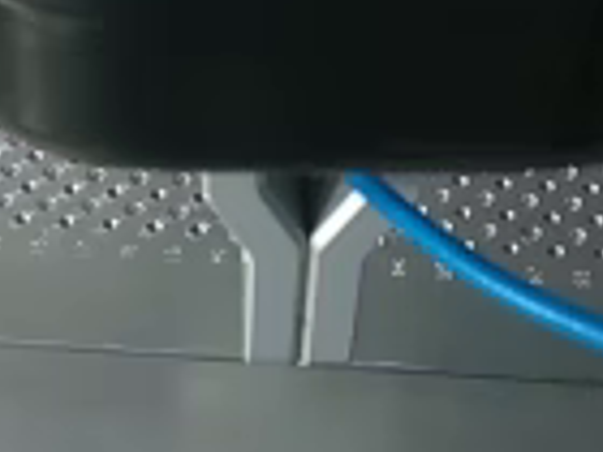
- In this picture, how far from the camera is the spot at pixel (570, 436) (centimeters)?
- 52.7 centimeters
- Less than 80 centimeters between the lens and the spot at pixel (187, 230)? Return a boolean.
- True
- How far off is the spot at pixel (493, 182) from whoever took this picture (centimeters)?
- 62.0 centimeters
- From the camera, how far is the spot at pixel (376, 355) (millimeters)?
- 546 millimeters
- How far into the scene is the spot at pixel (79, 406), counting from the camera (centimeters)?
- 51.7 centimeters
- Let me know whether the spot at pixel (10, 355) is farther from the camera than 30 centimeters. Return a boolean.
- True
